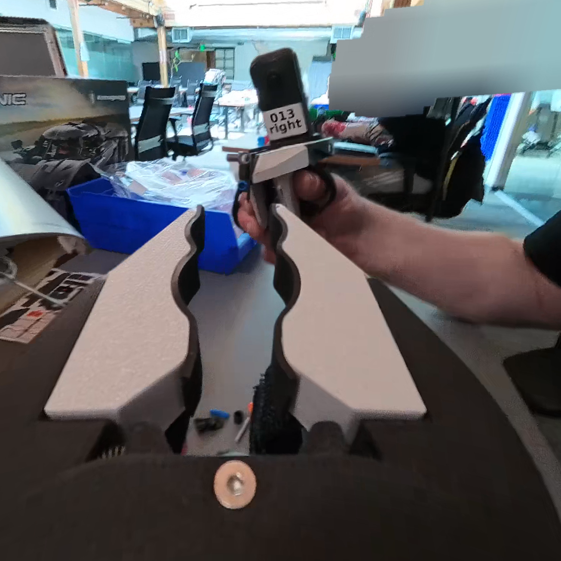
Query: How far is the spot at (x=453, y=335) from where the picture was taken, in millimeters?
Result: 433 millimeters
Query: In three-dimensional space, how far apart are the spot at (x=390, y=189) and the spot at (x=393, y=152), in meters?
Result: 0.215 meters
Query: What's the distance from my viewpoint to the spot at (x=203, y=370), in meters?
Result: 0.347 meters
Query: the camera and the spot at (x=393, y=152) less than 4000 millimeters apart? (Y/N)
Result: Y
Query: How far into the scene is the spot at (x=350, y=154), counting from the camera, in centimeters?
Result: 160.1 centimeters
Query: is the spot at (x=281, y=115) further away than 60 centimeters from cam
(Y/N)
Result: N
